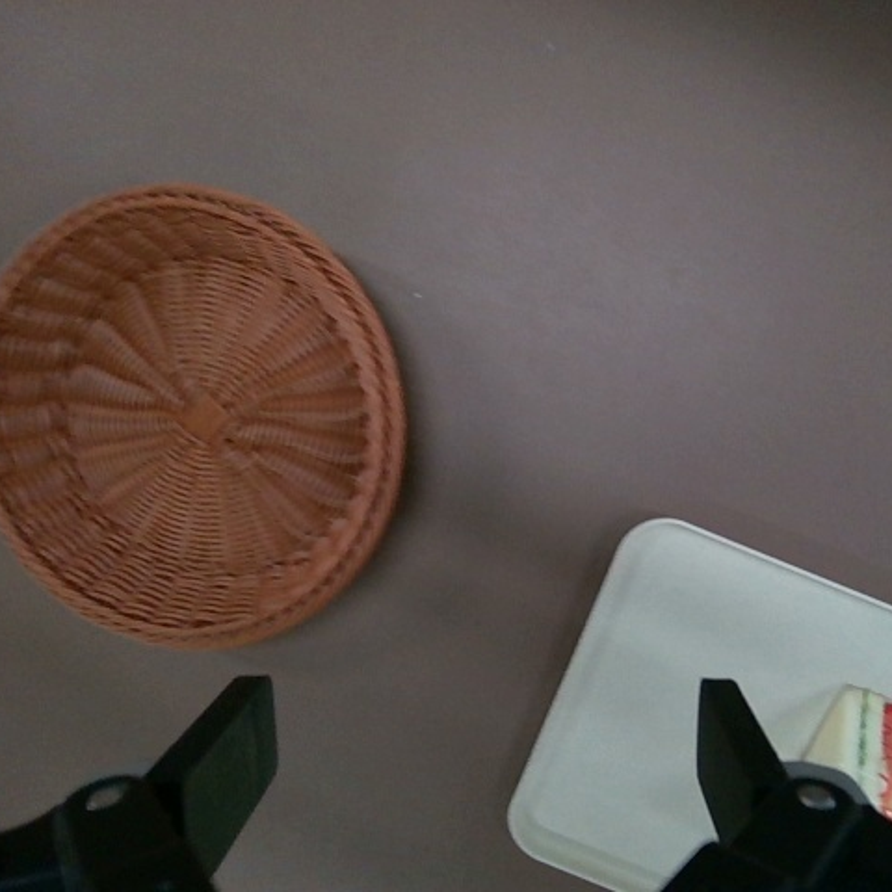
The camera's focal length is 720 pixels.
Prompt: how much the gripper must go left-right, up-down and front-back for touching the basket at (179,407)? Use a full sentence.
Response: For the jaws to reach the basket, they need to travel 23.8 centimeters to the left, 2.9 centimeters up and 34.1 centimeters forward.

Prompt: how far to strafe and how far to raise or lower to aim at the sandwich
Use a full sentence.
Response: In the plane at right angles to the fingers, the tool must move to align with the sandwich by 22.2 centimeters to the right and 17.9 centimeters down.

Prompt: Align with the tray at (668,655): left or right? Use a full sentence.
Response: In this image, the tray sits on the gripper's right.

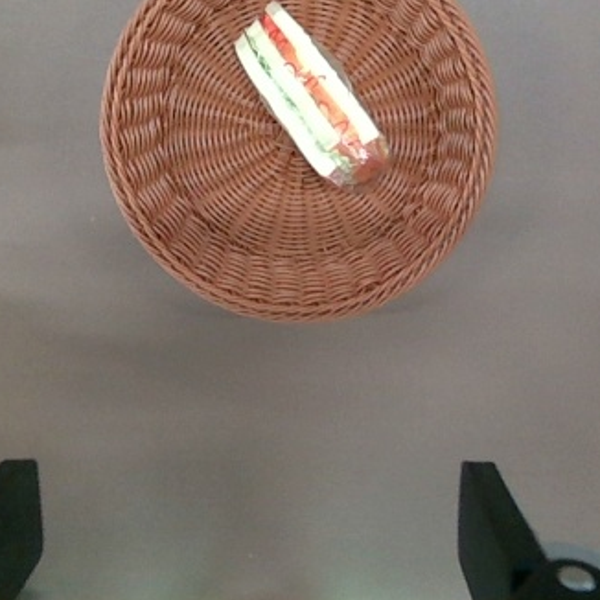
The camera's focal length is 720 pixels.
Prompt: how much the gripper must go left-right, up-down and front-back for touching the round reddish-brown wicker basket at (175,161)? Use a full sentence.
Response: For the jaws to reach the round reddish-brown wicker basket, they need to travel 9.3 centimeters to the left, 4.9 centimeters up and 43.0 centimeters forward.

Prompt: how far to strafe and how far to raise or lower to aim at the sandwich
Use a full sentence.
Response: In the plane at right angles to the fingers, the tool must move to align with the sandwich by 1.4 centimeters to the right and 9.9 centimeters up.

